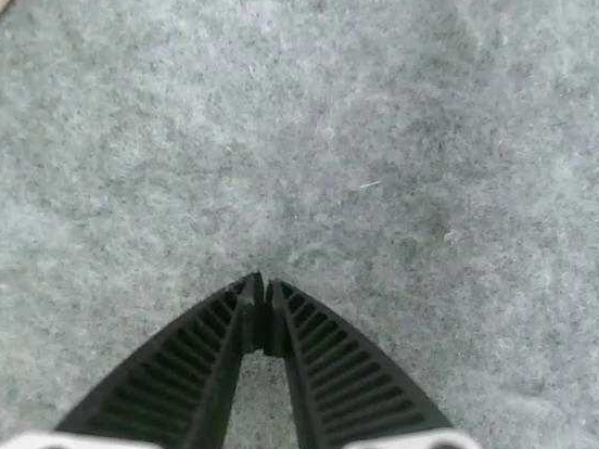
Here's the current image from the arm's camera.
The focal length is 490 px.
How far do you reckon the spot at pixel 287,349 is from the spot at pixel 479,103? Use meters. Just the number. 0.105
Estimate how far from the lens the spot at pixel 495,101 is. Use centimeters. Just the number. 16.2
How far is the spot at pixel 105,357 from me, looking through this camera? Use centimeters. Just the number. 13.4
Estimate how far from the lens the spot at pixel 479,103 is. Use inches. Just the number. 6.3
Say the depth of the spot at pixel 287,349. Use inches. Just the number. 4.4
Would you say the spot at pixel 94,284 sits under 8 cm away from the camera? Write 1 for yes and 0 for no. 0
